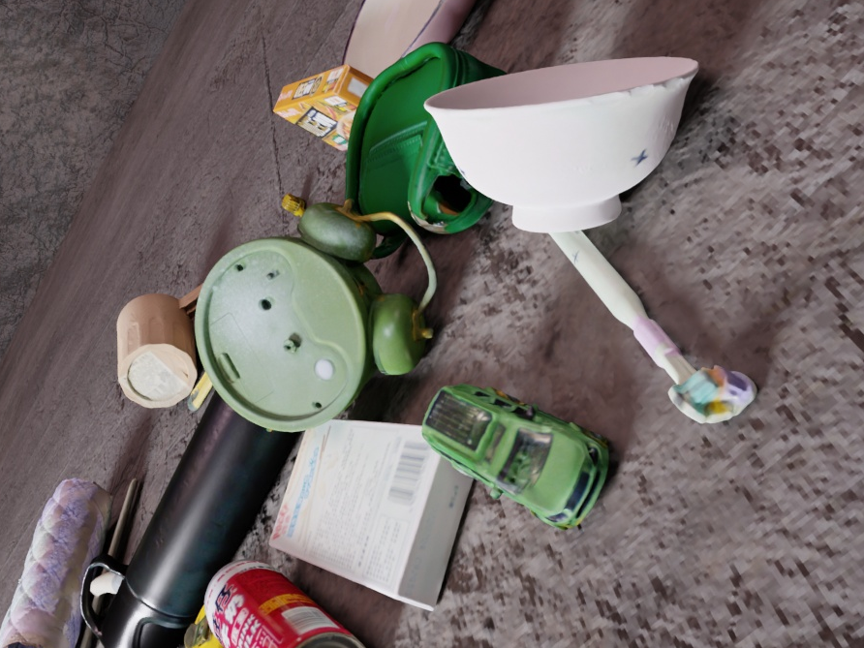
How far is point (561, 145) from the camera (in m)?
0.376
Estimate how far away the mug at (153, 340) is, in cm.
93.4
